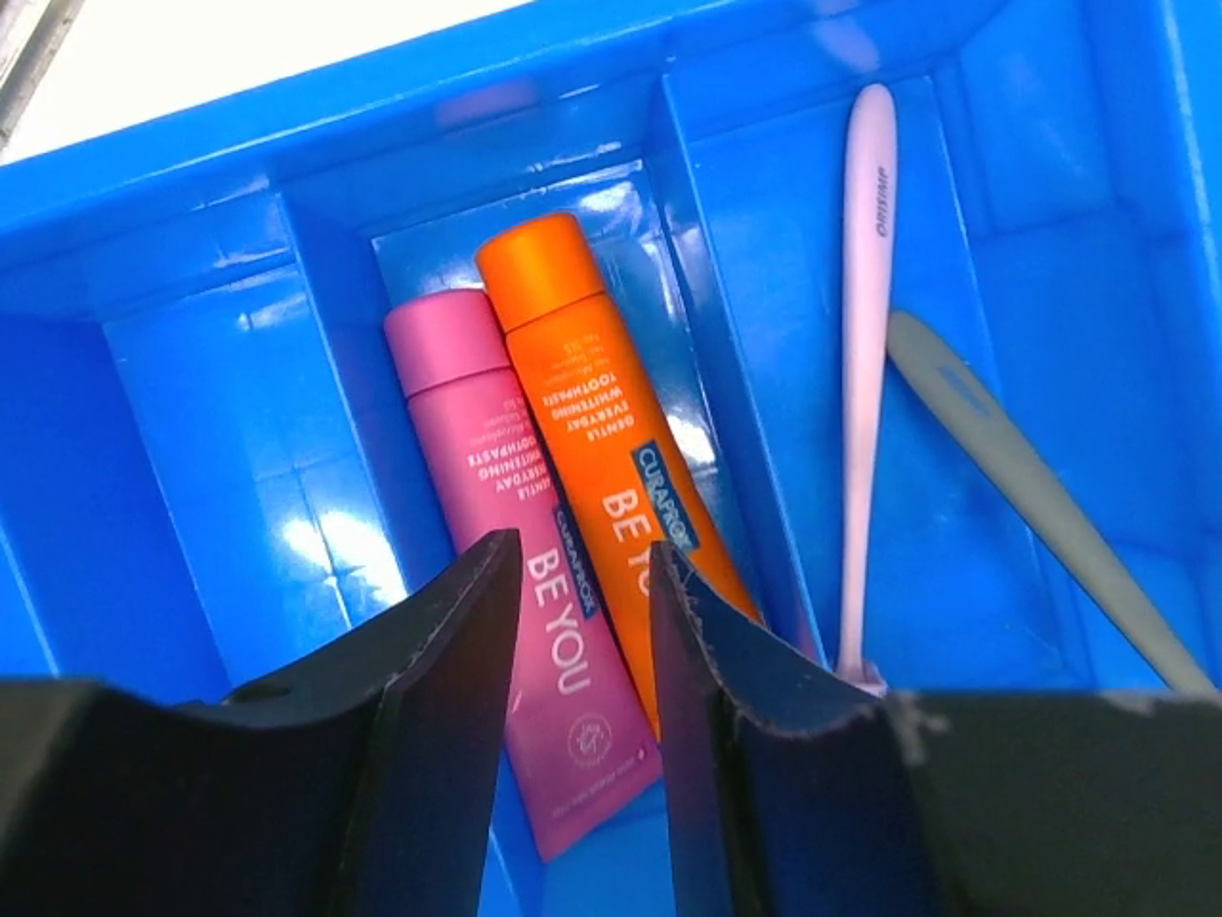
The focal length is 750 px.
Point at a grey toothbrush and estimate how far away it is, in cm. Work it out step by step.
Position in the image: (1041, 507)
Endpoints: (1029, 524), (1067, 491)
Size in the image = sqrt((1067 - 1029)^2 + (524 - 491)^2) = 50 px
True size: about 1.2 cm
Distance = focal length * true size / size in the image = 750 * 1.2 / 50 = 18.0 cm
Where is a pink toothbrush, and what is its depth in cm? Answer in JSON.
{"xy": [865, 325], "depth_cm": 20.7}
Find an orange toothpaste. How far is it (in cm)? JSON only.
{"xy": [583, 402], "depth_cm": 19.1}
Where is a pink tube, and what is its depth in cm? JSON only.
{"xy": [478, 459], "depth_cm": 18.9}
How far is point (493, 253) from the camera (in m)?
0.19
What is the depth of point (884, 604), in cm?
22.5
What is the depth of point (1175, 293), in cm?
14.4
